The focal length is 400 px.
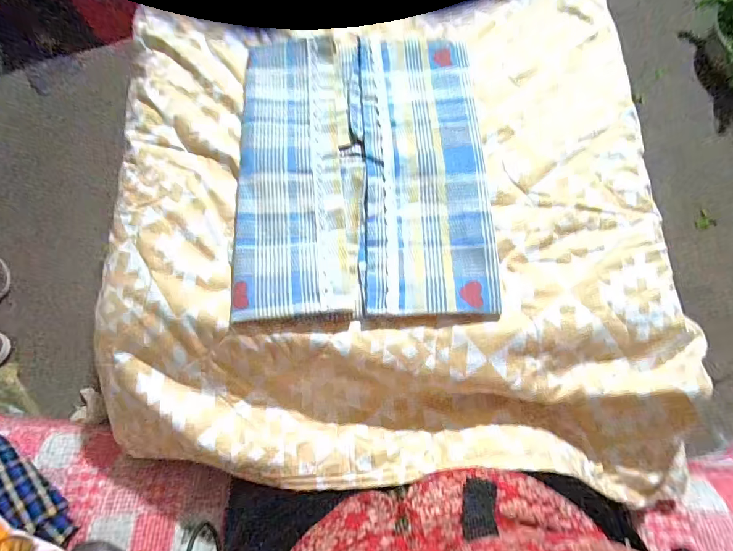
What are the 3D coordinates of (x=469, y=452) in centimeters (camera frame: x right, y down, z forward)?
(10.3, 17.6, 39.7)

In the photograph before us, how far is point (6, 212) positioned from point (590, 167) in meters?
1.321

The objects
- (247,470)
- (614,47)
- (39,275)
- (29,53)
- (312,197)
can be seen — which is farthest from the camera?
(29,53)

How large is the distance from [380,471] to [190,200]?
0.352m

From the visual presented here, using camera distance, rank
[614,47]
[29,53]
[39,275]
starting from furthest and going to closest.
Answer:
[29,53] → [39,275] → [614,47]

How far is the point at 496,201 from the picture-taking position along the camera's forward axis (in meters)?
0.452

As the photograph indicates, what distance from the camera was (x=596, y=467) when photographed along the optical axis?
429 millimetres

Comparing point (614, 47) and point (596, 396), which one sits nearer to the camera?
point (596, 396)

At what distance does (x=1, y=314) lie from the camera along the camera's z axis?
942mm

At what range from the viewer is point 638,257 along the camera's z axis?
0.425 m

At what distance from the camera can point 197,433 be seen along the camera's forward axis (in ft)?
1.336

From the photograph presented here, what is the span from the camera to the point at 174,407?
0.407 metres

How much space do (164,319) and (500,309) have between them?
1.121 feet

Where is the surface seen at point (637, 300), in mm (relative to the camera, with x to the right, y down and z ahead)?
(278, 26, 410)

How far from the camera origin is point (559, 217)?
43.9 centimetres

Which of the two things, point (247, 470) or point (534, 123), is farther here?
point (534, 123)

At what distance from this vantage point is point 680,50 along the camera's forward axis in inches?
46.45

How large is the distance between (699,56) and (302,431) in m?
1.448

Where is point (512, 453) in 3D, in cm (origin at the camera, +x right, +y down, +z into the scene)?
(14.1, 17.3, 38.8)

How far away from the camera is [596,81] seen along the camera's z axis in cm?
48.3

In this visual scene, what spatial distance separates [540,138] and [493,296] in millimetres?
209

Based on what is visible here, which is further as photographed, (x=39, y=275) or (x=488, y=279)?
(x=39, y=275)

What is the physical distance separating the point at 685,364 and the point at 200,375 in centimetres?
49.9
